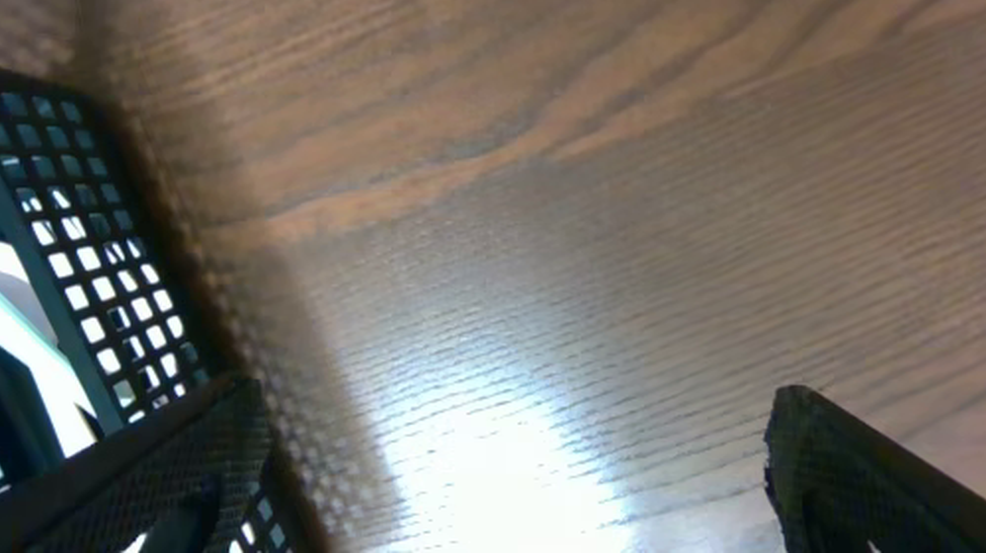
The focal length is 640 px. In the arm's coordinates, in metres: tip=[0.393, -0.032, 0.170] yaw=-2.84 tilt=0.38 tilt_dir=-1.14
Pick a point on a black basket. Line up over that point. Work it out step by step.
Black basket: at (6, 168)
Spot straight below the gripper: (536, 256)
Error right in the picture ~ -0.176 m
Error up in the picture ~ 0.038 m
Picture right, in the arm's axes = (cos(yaw), sin(yaw)) = (cos(-2.84), sin(-2.84)) = (-0.955, -0.297)
Picture up, in the arm's axes = (-sin(yaw), cos(yaw)) = (0.297, -0.955)
Move = error right * picture right + error up * picture up = -0.176 * (-0.955, -0.297) + 0.038 * (0.297, -0.955) = (0.179, 0.016) m
Goal = tip + move = (0.393, -0.032) + (0.179, 0.016) = (0.572, -0.016) m
Distance to move = sqrt(0.179**2 + 0.016**2) = 0.180 m
Lined up before the move (within 0.02 m)? 0.180 >= 0.02, so no
